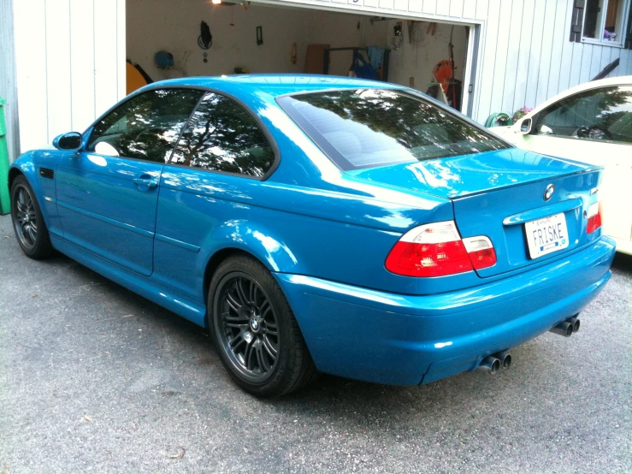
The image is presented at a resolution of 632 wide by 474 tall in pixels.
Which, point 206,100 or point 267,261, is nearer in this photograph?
point 267,261

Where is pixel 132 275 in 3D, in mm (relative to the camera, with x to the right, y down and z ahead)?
(-1070, 227, 3885)

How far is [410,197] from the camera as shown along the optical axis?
247 cm

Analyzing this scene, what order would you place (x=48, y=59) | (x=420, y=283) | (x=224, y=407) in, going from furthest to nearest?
1. (x=48, y=59)
2. (x=224, y=407)
3. (x=420, y=283)

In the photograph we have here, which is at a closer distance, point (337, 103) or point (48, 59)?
point (337, 103)

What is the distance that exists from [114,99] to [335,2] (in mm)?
2835

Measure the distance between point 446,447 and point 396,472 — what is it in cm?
30

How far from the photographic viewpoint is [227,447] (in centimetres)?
271

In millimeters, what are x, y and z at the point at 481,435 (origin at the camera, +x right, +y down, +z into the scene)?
(698, 837, 2822)

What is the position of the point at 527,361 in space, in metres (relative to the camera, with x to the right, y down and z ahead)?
(1.13, 0.66, 3.55)

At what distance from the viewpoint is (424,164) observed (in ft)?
9.38

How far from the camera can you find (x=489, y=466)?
2584mm

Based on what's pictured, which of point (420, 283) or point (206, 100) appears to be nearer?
point (420, 283)

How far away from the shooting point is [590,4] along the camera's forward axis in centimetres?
1080

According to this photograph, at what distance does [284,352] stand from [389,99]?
4.83ft

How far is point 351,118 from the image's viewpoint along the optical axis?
3.14m

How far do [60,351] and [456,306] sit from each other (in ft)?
7.34

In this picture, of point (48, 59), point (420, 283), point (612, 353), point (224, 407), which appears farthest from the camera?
point (48, 59)

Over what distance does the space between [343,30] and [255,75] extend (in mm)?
11791

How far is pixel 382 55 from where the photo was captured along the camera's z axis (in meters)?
13.8

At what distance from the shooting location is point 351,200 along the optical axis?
8.46 feet

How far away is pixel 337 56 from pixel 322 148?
1261cm

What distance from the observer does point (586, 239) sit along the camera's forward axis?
10.2 feet
